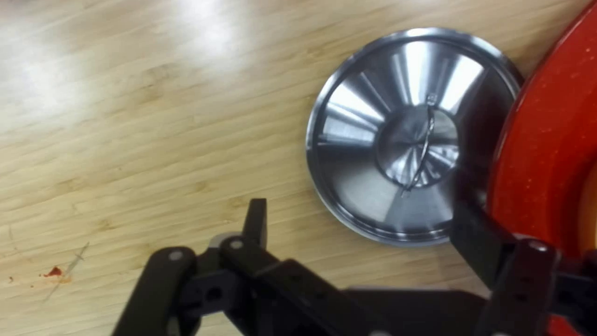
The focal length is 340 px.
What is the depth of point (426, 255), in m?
0.217
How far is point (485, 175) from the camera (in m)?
0.194
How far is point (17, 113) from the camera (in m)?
0.204
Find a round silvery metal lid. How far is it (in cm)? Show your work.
Location: (415, 99)
Endpoints: (371, 238), (439, 28)
Apparent size = sqrt((439 - 371)^2 + (238 - 28)^2) = 221 px
Physical size ≈ 12.1 cm
Distance from the camera = focal length * physical size / apparent size = 340 * 12.1 / 221 = 18.6 cm
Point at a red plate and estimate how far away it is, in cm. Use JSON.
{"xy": [546, 155], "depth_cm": 18.1}
